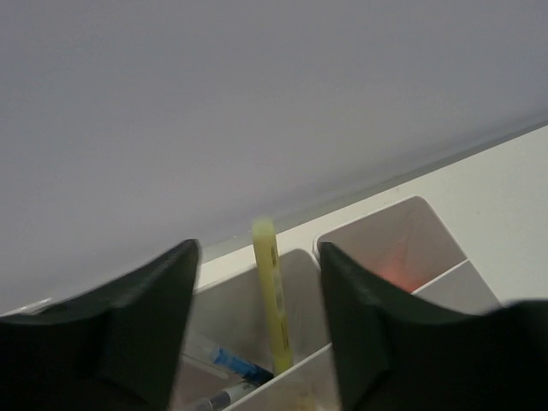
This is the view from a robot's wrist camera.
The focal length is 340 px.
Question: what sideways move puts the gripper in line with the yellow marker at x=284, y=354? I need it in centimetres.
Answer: right: 1.3 cm

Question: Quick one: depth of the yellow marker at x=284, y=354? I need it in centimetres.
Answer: 17.9 cm

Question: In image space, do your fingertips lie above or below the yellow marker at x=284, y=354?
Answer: above

